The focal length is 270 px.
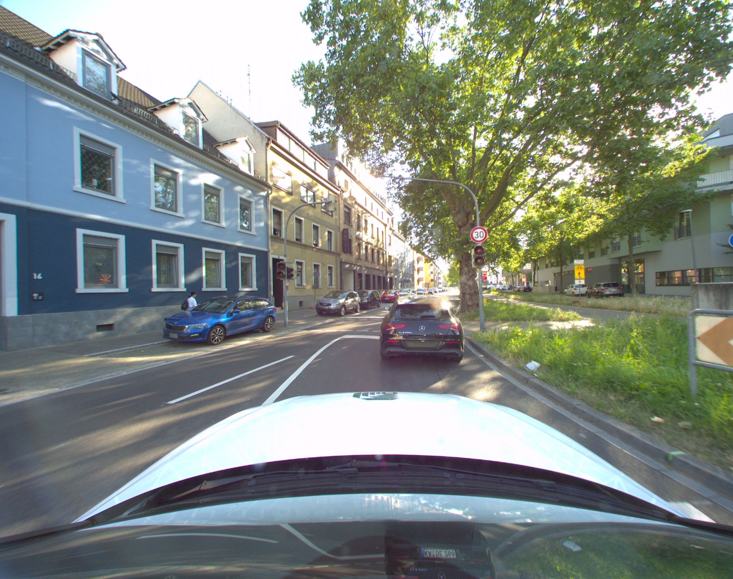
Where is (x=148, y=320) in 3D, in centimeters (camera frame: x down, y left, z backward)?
(130, 892, -1096)

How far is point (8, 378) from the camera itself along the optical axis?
5.48m

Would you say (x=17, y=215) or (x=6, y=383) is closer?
(x=6, y=383)

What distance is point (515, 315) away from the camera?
508 inches

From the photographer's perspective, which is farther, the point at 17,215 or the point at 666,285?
the point at 666,285

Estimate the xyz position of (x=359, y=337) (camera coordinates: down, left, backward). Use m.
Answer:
(1.59, 0.40, -8.85)

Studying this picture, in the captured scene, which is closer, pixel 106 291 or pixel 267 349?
pixel 267 349

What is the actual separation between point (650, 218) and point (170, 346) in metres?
32.1

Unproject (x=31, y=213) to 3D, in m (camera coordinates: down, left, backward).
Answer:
(-2.18, 10.06, -8.11)

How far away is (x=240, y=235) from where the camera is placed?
15.5 meters

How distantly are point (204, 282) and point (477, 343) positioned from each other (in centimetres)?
1270

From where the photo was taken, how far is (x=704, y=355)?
3.03 m

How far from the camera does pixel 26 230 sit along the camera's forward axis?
7.97 meters

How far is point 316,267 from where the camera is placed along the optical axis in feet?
77.1

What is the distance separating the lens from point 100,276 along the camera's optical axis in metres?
9.81

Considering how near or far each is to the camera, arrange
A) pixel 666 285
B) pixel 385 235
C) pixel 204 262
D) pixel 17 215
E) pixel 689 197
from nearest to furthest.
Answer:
pixel 17 215
pixel 204 262
pixel 689 197
pixel 666 285
pixel 385 235

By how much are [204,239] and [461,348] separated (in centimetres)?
1332

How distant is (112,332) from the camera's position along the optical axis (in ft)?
32.3

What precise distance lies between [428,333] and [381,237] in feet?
121

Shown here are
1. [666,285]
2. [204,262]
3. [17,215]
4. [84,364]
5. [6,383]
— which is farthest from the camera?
[666,285]

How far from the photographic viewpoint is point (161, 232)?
11.5m

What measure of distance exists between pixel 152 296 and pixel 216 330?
14.4ft

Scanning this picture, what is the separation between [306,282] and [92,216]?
13395 mm
